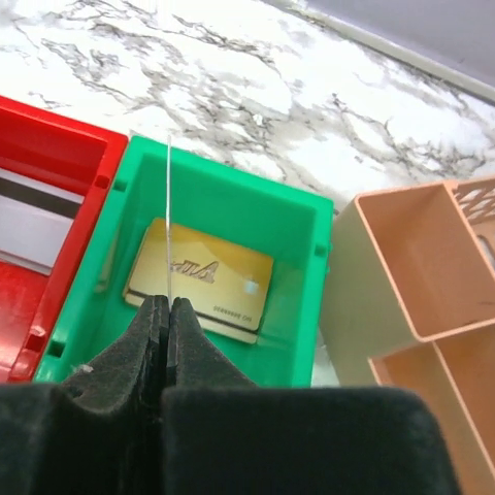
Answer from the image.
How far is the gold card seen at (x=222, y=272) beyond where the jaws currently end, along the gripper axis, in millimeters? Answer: I'd say 95 mm.
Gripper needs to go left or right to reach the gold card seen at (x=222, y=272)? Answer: Should be right.
